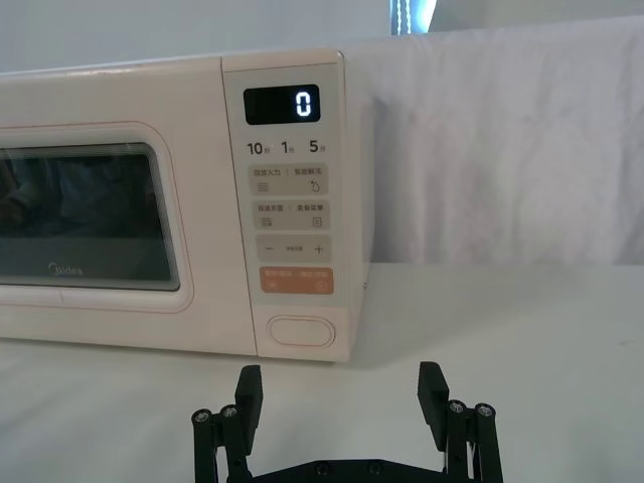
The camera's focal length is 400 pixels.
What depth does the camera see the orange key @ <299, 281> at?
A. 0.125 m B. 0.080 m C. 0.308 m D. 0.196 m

C

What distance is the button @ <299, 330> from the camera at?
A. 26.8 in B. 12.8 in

B

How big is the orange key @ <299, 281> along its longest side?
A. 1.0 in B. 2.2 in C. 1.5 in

B

